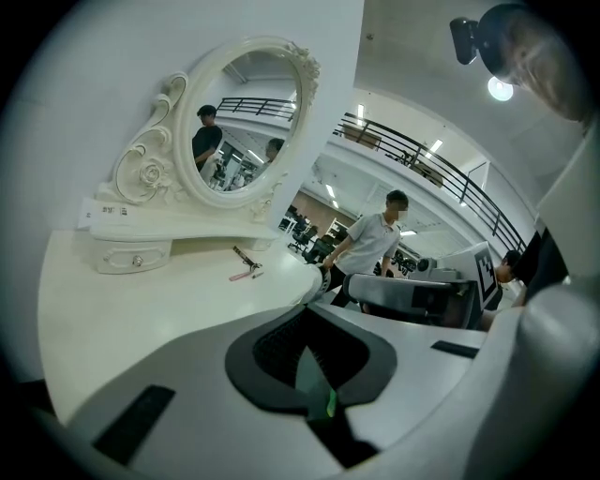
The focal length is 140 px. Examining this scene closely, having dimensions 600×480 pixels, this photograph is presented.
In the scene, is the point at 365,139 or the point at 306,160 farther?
the point at 365,139

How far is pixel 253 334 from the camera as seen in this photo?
0.211 feet

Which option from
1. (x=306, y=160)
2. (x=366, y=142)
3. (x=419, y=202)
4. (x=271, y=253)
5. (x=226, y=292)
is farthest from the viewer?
(x=366, y=142)

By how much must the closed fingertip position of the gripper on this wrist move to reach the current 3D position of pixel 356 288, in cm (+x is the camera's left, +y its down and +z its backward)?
(-3.8, -1.1, -0.1)

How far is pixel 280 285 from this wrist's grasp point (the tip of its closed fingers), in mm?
436

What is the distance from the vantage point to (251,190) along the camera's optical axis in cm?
59.9

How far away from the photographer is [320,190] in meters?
4.637

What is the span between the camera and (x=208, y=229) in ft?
1.277

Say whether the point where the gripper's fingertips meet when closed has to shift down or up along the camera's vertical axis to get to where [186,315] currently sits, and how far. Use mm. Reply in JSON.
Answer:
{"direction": "down", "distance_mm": 99}

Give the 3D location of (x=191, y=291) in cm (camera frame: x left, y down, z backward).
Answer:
(25.6, 12.4, -27.0)

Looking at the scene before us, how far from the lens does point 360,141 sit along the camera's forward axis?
2.693 meters

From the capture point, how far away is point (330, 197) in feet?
15.035

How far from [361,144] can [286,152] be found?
2645 mm

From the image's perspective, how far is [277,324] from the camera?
0.076 meters

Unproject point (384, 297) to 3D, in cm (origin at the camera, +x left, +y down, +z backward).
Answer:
(-6.7, 4.8, -10.1)

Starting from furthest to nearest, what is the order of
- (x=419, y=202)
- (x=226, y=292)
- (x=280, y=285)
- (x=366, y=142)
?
(x=366, y=142), (x=419, y=202), (x=280, y=285), (x=226, y=292)

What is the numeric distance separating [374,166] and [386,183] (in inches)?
16.27

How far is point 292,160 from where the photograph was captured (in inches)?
27.55

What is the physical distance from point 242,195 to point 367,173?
9.159 ft

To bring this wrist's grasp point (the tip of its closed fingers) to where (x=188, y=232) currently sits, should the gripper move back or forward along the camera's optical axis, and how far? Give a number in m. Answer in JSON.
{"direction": "forward", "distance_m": 0.196}

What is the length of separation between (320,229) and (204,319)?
471.9 centimetres

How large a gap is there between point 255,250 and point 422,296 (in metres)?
0.665

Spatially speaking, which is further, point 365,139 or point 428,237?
point 428,237

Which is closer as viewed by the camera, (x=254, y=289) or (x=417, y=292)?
(x=417, y=292)

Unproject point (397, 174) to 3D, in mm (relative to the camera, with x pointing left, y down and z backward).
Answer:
(-1858, -1235, -2329)

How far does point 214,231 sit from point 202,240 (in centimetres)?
13.4

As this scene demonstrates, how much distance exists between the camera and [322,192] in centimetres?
465.6
